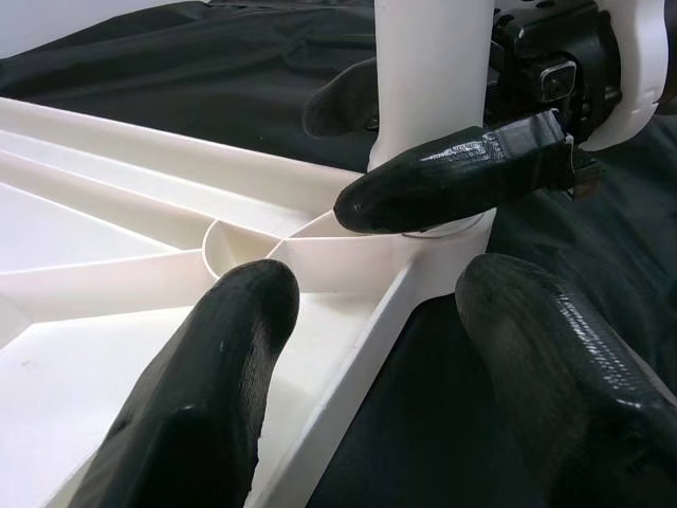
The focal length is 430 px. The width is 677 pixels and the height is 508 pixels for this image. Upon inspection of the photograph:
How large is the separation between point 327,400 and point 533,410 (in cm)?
6.2

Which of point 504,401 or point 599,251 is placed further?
point 599,251

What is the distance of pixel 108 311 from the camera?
183 millimetres

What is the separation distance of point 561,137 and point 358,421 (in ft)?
0.346

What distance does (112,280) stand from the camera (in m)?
0.173

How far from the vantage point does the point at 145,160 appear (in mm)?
258

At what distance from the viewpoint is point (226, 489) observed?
62mm

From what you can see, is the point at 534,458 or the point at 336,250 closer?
the point at 534,458

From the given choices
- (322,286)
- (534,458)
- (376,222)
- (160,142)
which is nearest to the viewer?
(534,458)

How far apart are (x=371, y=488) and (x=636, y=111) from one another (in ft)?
0.471

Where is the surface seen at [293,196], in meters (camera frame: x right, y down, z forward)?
(-0.023, -0.027, 0.213)

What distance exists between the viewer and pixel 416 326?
16.7 centimetres

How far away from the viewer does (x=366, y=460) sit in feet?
0.430

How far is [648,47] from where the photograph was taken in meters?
0.129

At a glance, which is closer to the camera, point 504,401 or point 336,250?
point 504,401

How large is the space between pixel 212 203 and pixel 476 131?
153mm

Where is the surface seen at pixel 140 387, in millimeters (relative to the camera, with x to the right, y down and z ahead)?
(-29, 20, 63)

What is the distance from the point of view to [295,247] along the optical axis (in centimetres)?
16.0

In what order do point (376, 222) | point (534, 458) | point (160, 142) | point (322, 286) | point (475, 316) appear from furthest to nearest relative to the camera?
point (160, 142) → point (322, 286) → point (376, 222) → point (475, 316) → point (534, 458)

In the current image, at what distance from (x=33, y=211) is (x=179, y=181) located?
0.281 feet

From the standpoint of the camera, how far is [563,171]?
4.77 inches

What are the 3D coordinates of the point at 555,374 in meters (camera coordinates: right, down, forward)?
(0.031, 0.018, 0.063)
